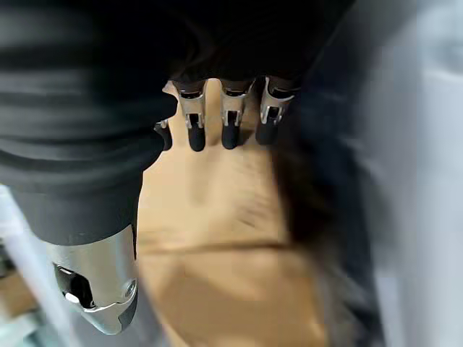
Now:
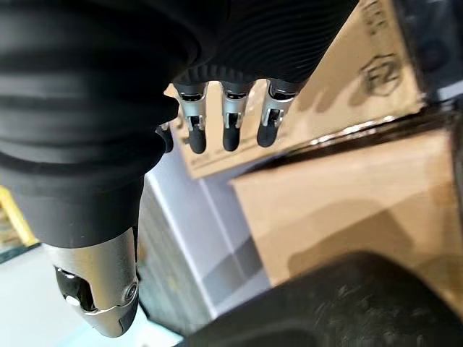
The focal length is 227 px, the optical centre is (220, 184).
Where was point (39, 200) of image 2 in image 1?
on the gripper
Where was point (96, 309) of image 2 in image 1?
on the gripper
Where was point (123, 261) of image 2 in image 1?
on the gripper
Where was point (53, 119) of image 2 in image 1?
on the gripper
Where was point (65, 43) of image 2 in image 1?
on the gripper
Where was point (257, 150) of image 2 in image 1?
[208, 241]
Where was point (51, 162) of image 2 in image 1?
on the gripper
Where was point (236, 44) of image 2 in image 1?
on the gripper
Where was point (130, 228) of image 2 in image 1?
on the gripper
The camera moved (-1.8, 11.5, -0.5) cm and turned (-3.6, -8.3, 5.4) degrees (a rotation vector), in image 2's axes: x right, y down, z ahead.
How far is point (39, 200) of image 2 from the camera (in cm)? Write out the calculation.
In image 1: it moves with the camera, so can't triangulate
Depth by eye ≈ 5.8 cm
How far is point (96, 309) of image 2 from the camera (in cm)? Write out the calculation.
In image 1: it moves with the camera, so can't triangulate
Depth by eye ≈ 8.8 cm
